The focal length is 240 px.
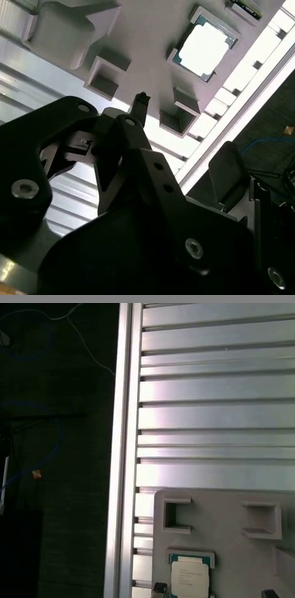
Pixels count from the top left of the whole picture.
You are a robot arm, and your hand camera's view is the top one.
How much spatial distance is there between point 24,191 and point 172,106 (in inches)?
10.07

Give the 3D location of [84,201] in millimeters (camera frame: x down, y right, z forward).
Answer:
(91, -106, 413)

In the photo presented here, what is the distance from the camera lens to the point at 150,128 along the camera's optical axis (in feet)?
1.084

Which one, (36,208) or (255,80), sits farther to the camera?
(255,80)

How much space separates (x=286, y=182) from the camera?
1159mm

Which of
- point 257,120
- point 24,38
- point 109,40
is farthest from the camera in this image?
point 257,120

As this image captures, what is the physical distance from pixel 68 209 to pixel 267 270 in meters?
0.406

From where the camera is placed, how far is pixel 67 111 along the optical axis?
10.2cm

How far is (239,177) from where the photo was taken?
12.2 cm

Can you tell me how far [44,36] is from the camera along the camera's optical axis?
0.140m

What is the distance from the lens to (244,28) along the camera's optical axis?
0.821 feet

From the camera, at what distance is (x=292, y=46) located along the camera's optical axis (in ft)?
0.861

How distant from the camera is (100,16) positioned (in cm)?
19.0

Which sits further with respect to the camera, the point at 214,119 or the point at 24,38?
the point at 214,119

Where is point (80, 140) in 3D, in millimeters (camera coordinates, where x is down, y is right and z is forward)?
(-3, -28, 105)

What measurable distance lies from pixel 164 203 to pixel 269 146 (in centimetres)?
125.9

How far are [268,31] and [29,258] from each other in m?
0.297
